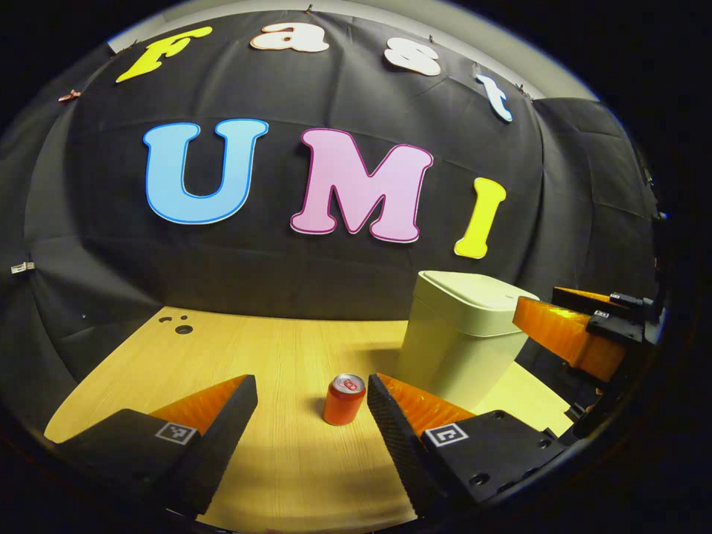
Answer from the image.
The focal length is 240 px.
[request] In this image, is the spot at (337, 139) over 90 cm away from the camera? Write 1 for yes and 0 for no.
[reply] 0
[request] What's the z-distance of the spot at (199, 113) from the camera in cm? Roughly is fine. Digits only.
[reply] 39
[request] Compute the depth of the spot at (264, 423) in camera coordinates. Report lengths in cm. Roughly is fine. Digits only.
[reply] 31
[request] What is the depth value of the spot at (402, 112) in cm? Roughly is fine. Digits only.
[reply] 55
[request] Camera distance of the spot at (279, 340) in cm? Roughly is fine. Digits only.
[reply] 60
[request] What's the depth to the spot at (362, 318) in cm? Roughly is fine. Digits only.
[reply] 76
